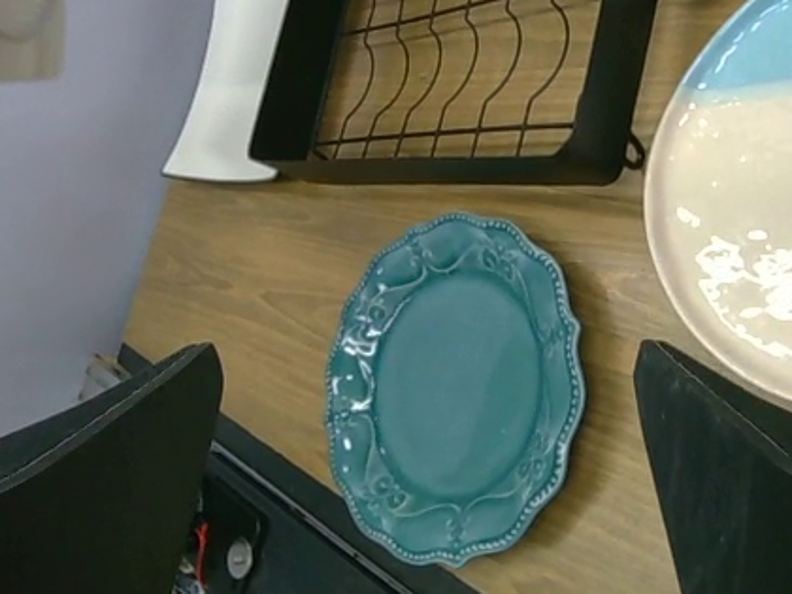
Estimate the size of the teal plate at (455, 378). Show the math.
Actual size ≈ 19.8 cm
Opposite edges: (449, 564), (462, 214)
Apparent size = √((462 - 449)² + (564 - 214)²) = 350 px
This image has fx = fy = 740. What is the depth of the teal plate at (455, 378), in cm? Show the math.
Distance from the camera = focal length · actual size / apparent size = 740 · 19.8 / 350 = 41.9 cm
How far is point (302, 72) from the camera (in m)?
0.562
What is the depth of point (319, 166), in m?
0.492
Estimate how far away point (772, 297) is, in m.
0.321
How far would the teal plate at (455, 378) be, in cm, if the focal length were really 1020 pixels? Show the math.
Distance from the camera = focal length · actual size / apparent size = 1020 · 19.8 / 350 = 57.7 cm
